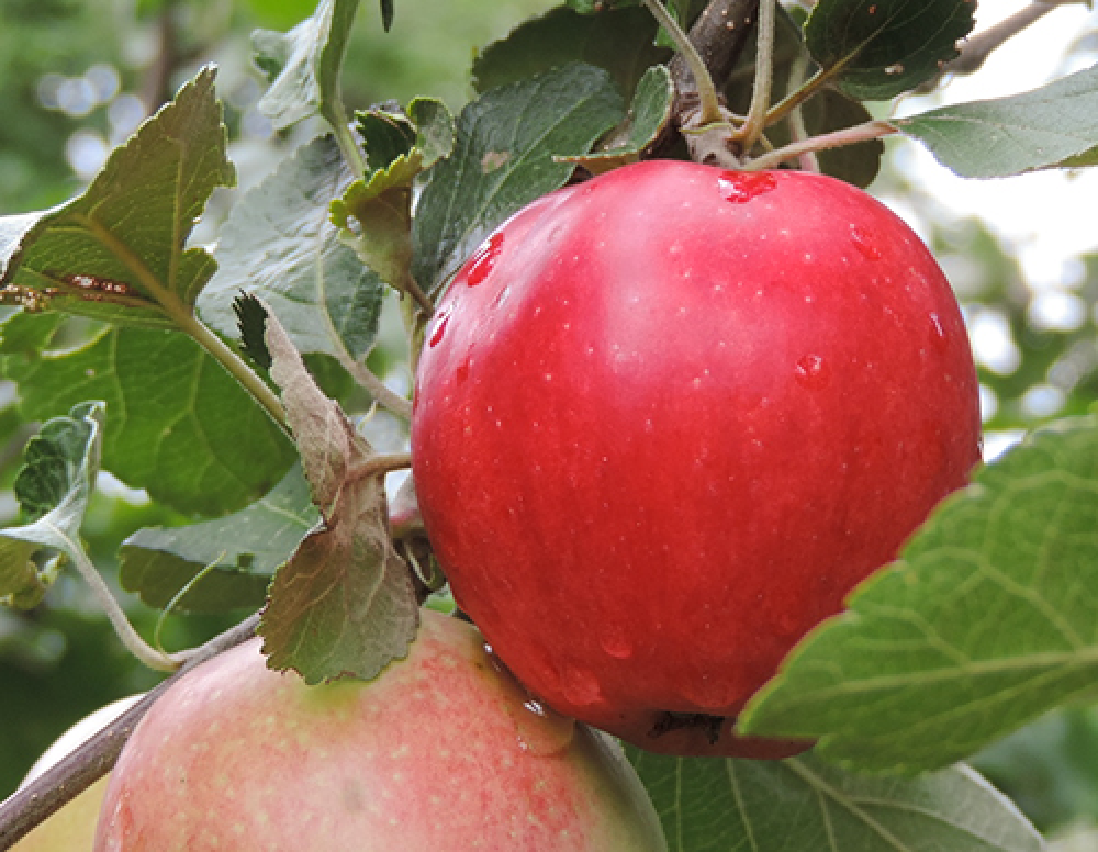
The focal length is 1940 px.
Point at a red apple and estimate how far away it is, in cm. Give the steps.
Location: (684, 433)
Endpoints: (512, 670), (864, 196)
Size in the image = sqrt((864 - 512)^2 + (670 - 196)^2) = 590 px
True size ≈ 7.4 cm
Distance from the camera = focal length * true size / size in the image = 1940 * 7.4 / 590 = 24.3 cm
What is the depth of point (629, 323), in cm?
24.1
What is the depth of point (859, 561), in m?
0.240
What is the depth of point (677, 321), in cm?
23.9
